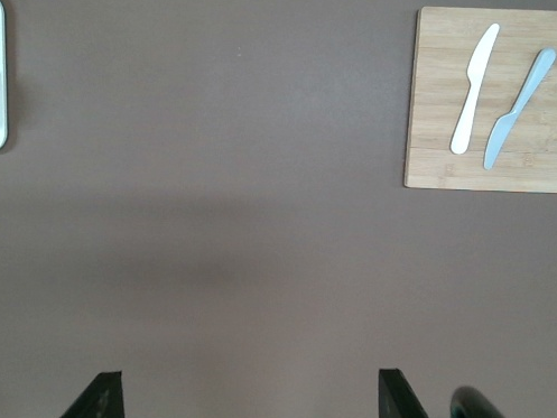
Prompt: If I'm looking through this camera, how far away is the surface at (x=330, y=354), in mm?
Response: about 661 mm

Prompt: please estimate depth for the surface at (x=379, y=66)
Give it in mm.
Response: about 594 mm

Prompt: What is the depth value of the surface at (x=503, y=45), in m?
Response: about 0.586 m

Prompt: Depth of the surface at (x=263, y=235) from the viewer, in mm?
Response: about 631 mm

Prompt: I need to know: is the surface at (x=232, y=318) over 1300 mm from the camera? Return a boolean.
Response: false

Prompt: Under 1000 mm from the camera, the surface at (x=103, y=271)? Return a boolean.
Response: true

